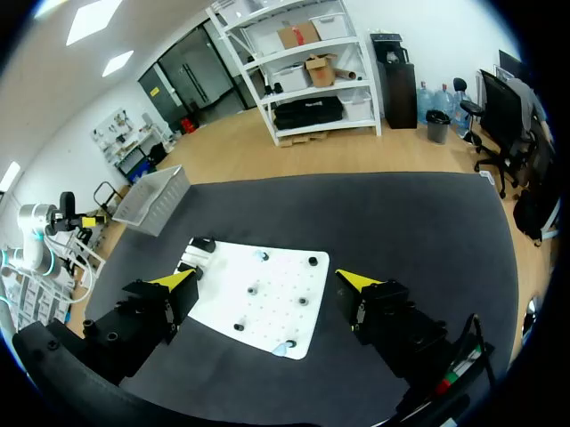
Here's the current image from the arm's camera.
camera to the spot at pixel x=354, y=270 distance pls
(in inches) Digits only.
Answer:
9.3
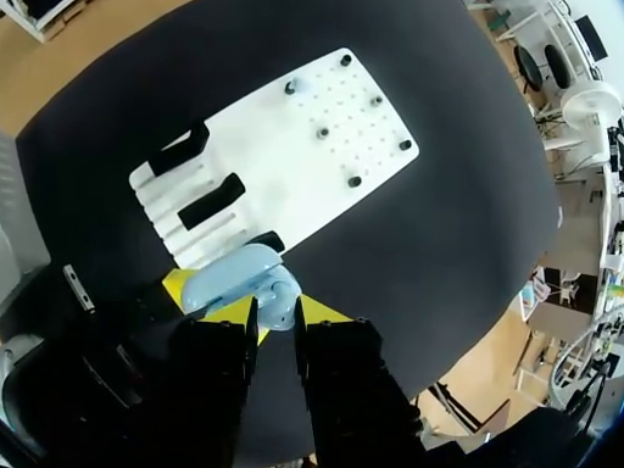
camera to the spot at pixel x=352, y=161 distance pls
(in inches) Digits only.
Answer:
10.5
